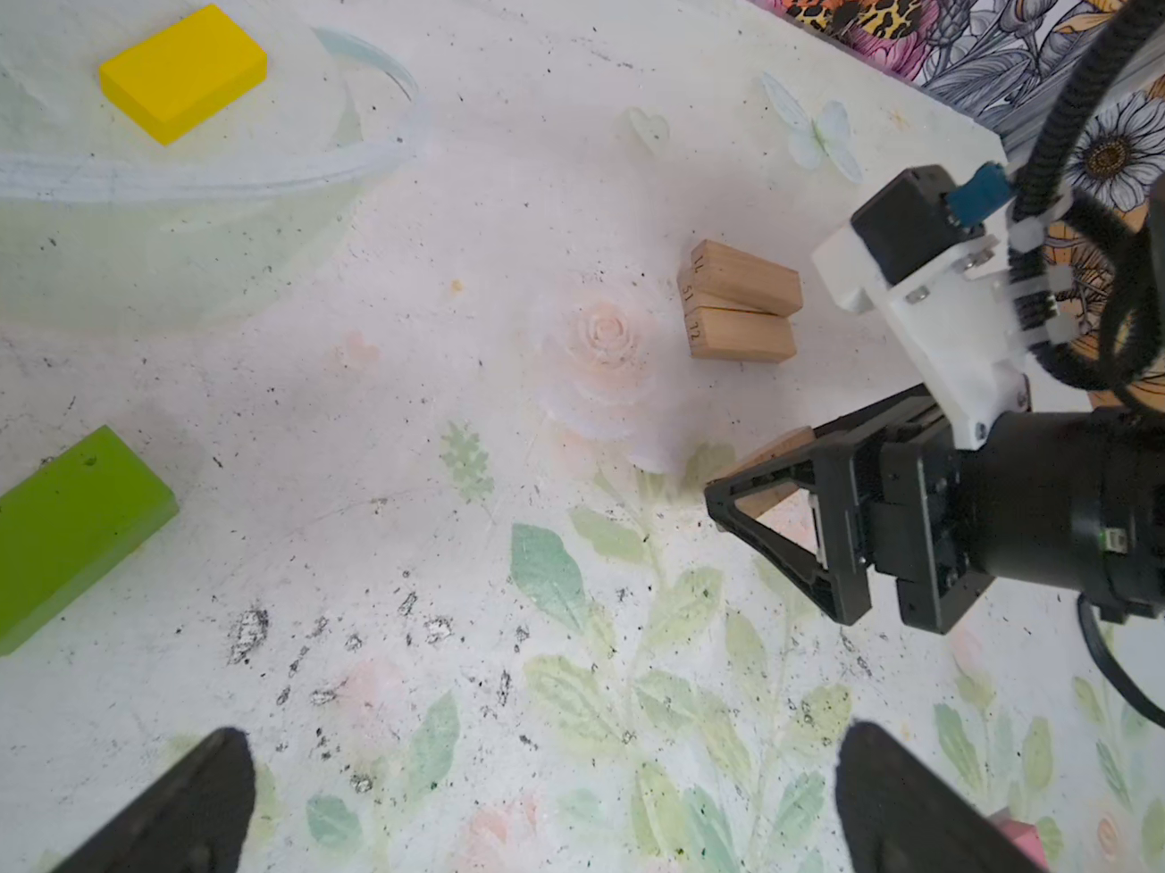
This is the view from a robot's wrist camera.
**Which is at less depth: the lime green block at (33, 540) or the yellow bar at (183, 73)?**
lime green block

**Work out how long the yellow bar at (183, 73) is. Answer in centimetres. Number only.**
6.3

